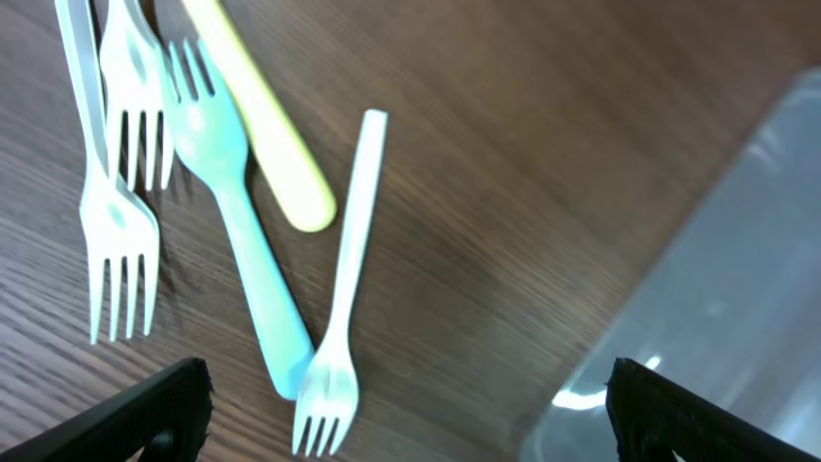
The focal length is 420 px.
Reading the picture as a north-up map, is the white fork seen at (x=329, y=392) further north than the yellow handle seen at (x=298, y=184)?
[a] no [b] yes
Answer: a
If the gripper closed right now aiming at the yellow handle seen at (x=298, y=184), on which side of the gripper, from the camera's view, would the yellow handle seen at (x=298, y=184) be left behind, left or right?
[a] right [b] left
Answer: b
